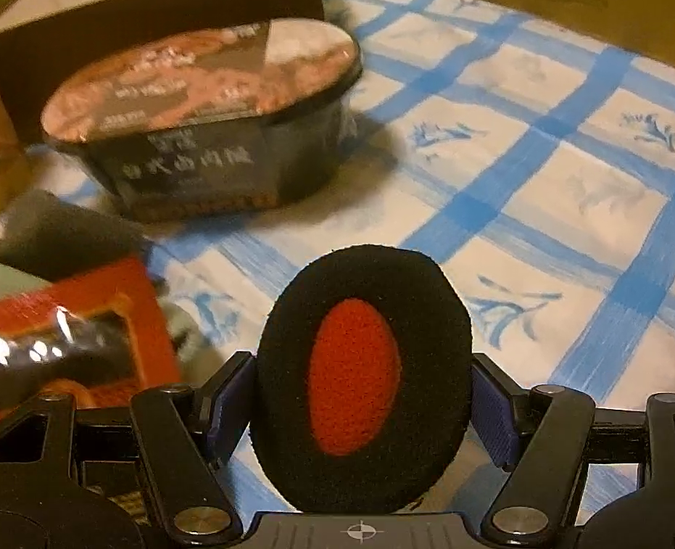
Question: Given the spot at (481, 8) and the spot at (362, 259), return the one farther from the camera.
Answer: The spot at (481, 8), I'd say.

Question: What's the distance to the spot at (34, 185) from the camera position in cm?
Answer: I'd say 41.3 cm.

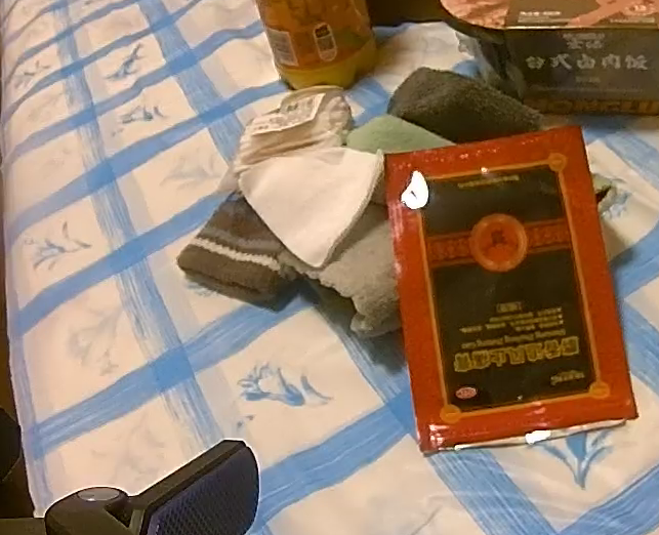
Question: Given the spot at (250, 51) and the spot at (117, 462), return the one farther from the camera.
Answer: The spot at (250, 51), I'd say.

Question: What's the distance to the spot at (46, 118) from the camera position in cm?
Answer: I'd say 74.5 cm.

